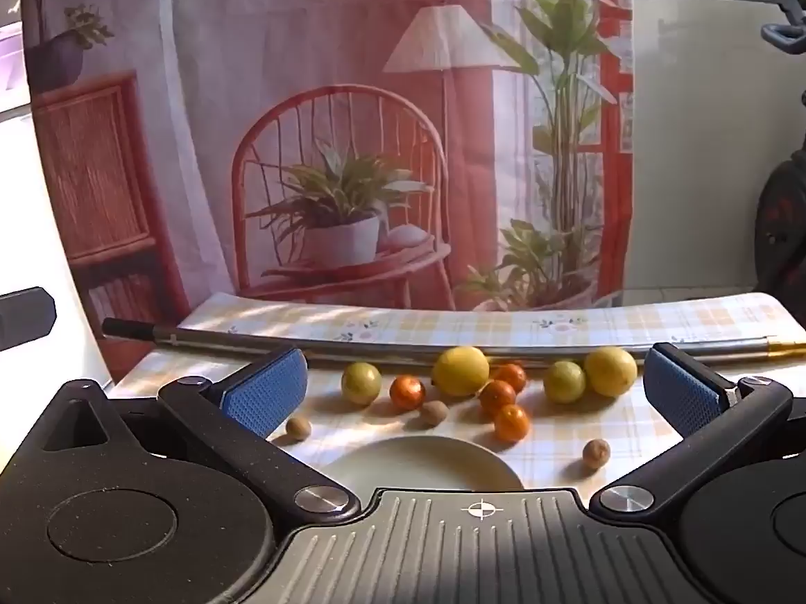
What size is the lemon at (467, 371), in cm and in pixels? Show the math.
Real size ≈ 6.3 cm
Endpoints: (432, 371), (489, 371)
Apparent size = 489 - 432 = 57 px
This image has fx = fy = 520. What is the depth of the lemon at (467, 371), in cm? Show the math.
Depth = focal length * real size / apparent size = 520 * 6.3 / 57 = 57.5 cm
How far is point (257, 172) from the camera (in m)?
0.837
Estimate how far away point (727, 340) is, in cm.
57.6
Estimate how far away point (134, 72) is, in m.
0.678
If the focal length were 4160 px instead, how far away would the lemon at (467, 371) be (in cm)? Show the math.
Depth = focal length * real size / apparent size = 4160 * 6.3 / 57 = 459.8 cm
